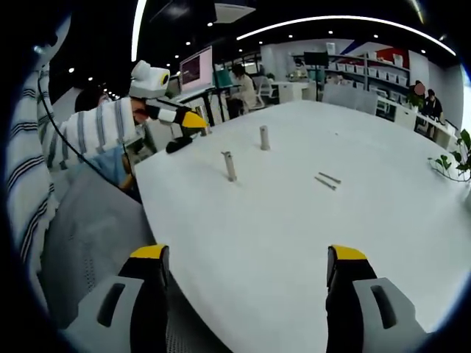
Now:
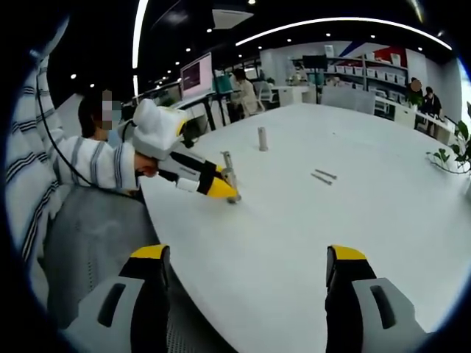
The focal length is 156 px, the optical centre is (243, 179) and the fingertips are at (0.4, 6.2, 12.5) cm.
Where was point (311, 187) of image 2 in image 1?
[314, 190]
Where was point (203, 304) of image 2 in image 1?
[202, 305]
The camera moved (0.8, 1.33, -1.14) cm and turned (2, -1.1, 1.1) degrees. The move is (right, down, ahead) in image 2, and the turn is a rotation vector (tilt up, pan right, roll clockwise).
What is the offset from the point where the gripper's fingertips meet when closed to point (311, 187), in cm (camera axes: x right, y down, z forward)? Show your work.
Same point in image 1: (314, 190)
Lens distortion: small
Corrected for the turn = (314, 190) rotated by (-2, 1.1, -1.1) degrees = (318, 194)
Parallax in x = 318 - 311 = 7 px, too small to triangulate
Depth by eye: about 27.4 cm
Right of the camera: about 12.9 cm
Down from the camera: about 1.5 cm
Offset = (right, down, depth) - fingertips = (12.9, 1.5, 27.4) - (0.4, 6.2, 12.5) = (12.5, -4.7, 14.9) cm
Would closing now pinch that exact spot? no
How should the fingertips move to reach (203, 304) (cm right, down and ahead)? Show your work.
Same point in image 1: (202, 305)
Lens distortion: too large to triangulate
Depth by eye: about 13.6 cm
Right of the camera: about -4.7 cm
Down from the camera: about 14.9 cm
Offset = (right, down, depth) - fingertips = (-4.7, 14.9, 13.6) - (0.4, 6.2, 12.5) = (-5.1, 8.7, 1.1) cm
Would closing now pinch that exact spot? no
